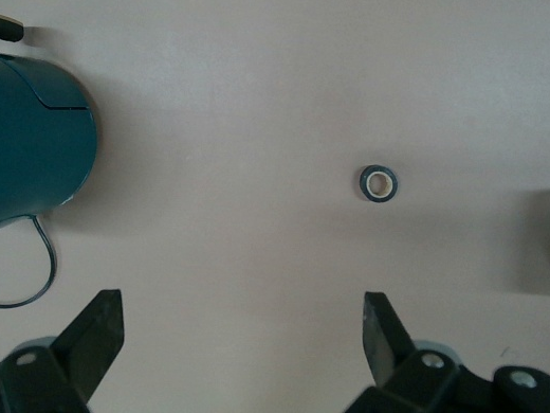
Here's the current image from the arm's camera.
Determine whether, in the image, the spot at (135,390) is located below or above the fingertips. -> below
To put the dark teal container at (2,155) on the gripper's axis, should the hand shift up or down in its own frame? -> up
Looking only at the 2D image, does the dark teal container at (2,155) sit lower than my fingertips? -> no
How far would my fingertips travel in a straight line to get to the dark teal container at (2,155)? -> about 36.5 cm
